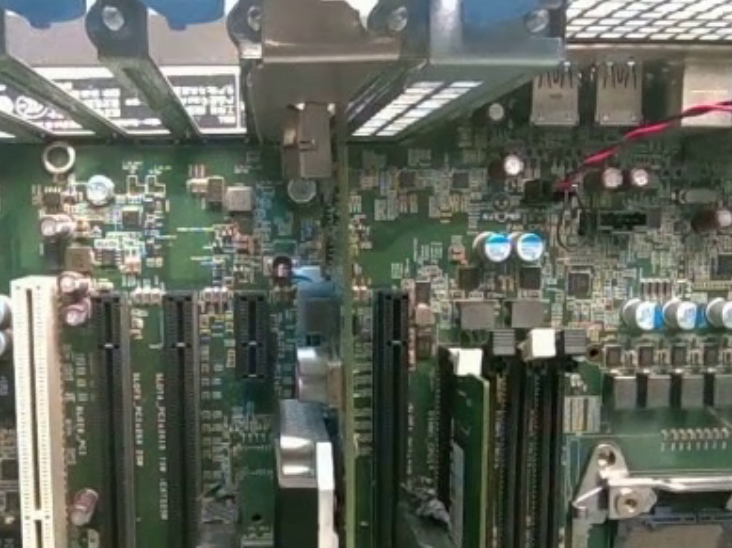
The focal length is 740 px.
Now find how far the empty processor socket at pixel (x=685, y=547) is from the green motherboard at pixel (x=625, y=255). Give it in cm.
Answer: Approximately 9.4 centimetres.
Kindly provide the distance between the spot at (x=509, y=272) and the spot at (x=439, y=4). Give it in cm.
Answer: Approximately 12.8 centimetres.
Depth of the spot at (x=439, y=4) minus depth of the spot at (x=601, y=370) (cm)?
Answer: Approximately -12.4 centimetres.
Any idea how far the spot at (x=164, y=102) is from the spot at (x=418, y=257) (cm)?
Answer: Approximately 9.8 centimetres.
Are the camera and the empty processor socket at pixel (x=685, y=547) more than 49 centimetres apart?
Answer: No.
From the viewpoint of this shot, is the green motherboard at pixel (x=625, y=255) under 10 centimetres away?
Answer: No.
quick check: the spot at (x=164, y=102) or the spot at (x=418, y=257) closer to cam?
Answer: The spot at (x=164, y=102).
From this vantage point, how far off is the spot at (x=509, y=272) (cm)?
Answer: Approximately 22.7 centimetres.
